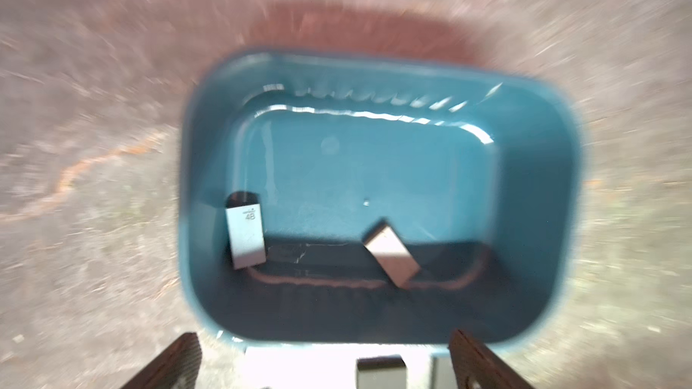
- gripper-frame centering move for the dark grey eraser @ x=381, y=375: right by 2 inches, down by 6 inches
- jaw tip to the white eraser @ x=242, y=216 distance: 5 inches
